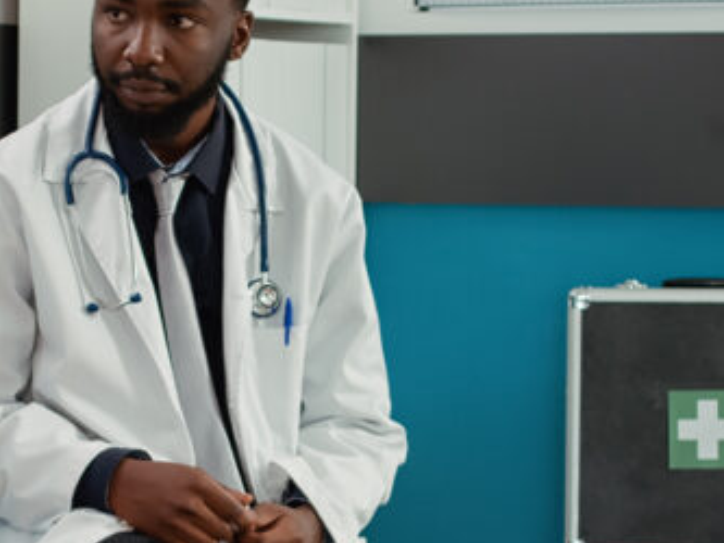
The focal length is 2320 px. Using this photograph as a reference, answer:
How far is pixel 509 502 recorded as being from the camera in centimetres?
348

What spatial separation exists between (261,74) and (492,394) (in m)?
0.62

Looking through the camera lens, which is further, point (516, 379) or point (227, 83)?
point (516, 379)

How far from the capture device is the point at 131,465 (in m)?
2.50

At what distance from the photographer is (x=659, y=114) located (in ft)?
11.2

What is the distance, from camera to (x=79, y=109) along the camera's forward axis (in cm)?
270

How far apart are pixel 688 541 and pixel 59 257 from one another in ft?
3.66

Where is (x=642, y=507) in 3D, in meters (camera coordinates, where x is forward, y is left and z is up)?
(3.30, -0.39, -0.33)

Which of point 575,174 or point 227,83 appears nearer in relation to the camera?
point 227,83

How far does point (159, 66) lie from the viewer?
2660 mm

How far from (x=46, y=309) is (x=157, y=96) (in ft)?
0.93

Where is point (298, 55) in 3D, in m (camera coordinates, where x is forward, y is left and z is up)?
(3.34, 0.09, 0.31)

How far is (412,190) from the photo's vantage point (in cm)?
350

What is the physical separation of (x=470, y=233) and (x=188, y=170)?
2.88 feet

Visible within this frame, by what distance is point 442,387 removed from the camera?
3508 mm

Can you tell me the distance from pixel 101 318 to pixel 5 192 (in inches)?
7.2

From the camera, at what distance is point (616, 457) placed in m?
3.30

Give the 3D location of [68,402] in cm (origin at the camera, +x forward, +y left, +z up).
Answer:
(257, 33, -15)

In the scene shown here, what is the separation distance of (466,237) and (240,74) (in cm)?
53

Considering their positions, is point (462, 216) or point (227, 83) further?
point (462, 216)

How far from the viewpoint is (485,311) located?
3.48 meters
